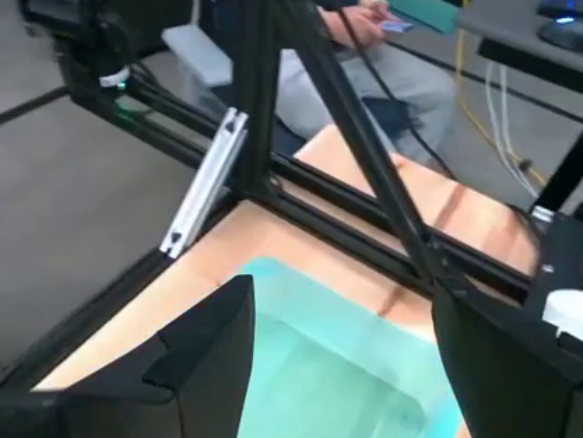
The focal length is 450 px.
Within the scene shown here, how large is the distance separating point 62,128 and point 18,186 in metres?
0.339

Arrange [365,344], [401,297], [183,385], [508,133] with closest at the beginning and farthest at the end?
[183,385]
[365,344]
[401,297]
[508,133]

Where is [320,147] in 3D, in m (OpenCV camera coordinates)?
(0.038, -0.091, 0.580)

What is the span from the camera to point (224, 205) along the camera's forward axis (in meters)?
0.494

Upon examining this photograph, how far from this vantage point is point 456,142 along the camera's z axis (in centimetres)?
207.6

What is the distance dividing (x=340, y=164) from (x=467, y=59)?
8.182 ft

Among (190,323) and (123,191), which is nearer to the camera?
(190,323)

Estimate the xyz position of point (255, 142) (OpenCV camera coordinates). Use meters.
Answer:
(-0.035, -0.075, 0.446)

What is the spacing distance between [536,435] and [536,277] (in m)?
0.429

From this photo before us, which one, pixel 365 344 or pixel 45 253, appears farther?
pixel 45 253

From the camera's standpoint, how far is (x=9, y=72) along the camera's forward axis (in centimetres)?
203.3

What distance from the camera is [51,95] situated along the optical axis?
1950mm

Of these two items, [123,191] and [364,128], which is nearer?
[364,128]

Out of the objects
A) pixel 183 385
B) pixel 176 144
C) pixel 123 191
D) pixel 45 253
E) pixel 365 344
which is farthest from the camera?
pixel 123 191

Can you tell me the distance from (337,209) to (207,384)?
1.442ft

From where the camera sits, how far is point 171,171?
1692mm

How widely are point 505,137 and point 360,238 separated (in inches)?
77.62

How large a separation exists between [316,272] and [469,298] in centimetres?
35.9

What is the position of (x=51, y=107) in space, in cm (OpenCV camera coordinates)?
(-99.0, -46.1, 189.5)

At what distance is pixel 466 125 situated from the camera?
2.179 m

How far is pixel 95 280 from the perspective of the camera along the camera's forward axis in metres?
1.353

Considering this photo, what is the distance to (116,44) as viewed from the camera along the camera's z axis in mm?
535

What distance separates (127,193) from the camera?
63.02 inches
